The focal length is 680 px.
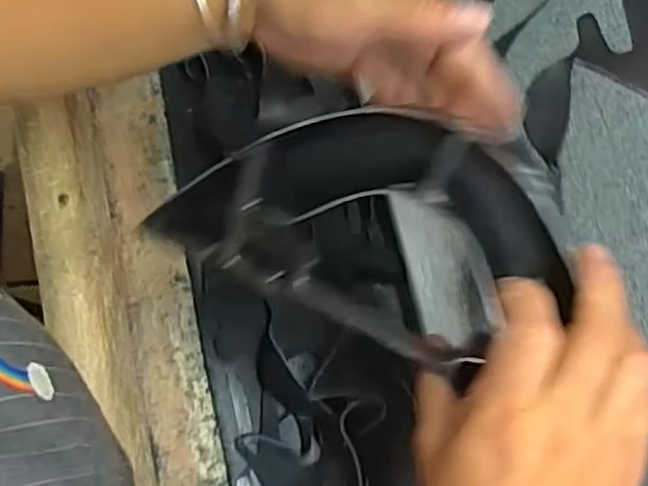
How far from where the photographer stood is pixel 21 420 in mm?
264

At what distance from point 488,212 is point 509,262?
24mm

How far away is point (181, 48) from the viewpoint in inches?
14.00

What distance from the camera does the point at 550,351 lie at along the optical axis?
255 millimetres

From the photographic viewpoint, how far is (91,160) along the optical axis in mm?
505

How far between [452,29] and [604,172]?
0.768 feet

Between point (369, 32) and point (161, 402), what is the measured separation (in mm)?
277

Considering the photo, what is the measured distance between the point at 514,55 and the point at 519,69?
1.1 cm

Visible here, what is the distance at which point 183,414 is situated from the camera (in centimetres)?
45.0

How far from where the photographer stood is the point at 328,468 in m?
0.448

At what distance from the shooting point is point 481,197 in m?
0.293

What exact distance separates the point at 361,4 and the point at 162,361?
275 millimetres

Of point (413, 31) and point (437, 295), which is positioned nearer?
point (413, 31)

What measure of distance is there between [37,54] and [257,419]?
0.820 feet

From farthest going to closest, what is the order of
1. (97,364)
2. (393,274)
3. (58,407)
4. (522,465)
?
(393,274) → (97,364) → (58,407) → (522,465)

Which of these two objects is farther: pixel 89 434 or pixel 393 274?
pixel 393 274

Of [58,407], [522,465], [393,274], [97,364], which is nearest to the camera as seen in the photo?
[522,465]

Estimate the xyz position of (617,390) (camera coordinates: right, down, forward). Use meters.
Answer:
(0.117, 0.059, 0.260)

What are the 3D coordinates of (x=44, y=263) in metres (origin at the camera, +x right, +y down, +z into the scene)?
(-0.173, 0.013, 0.441)

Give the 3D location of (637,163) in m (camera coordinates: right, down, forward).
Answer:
(0.224, -0.056, 0.465)

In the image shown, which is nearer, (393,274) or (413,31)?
(413,31)

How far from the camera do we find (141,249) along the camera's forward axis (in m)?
0.476

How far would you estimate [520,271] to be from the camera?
0.285 metres
